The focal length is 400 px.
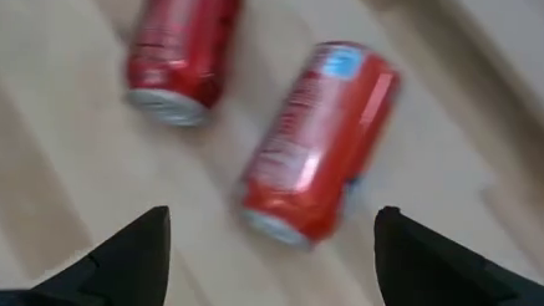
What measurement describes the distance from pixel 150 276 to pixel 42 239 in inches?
8.48

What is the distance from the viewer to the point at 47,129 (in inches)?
10.54

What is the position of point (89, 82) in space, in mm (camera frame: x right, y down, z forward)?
(-131, -50, 279)

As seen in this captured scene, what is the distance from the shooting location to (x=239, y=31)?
303 millimetres

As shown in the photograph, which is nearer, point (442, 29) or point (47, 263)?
point (47, 263)

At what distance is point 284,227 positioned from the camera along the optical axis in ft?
0.703

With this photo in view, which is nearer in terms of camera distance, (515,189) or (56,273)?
(56,273)

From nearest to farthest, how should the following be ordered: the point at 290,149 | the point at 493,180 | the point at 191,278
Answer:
the point at 290,149 < the point at 191,278 < the point at 493,180

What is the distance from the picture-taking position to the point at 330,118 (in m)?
0.223

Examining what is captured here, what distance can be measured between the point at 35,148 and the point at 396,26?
0.916ft

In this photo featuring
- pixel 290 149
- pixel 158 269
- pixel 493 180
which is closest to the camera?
pixel 158 269

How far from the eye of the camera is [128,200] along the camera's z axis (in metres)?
0.264

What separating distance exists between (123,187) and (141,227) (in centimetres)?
19.4

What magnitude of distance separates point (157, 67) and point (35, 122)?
11.2 cm

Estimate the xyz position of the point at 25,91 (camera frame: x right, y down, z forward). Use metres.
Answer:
(-0.175, -0.044, 0.272)

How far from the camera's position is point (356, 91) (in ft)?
0.747

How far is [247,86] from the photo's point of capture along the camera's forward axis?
11.57 inches

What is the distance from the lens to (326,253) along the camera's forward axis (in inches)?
10.73

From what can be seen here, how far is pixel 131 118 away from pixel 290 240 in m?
0.141

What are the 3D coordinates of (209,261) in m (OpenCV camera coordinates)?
(-0.041, 0.071, 0.262)

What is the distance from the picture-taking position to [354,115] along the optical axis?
22.5 cm

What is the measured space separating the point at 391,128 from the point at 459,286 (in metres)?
0.236

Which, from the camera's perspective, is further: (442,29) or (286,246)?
(442,29)
